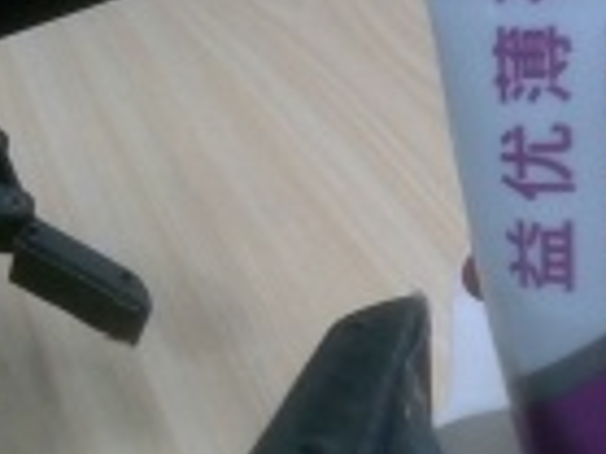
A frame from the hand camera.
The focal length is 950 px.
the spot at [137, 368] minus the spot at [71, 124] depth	-13.1 centimeters
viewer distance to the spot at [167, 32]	50.5 centimeters
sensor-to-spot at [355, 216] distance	35.6 centimeters
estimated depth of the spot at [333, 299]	32.5 centimeters
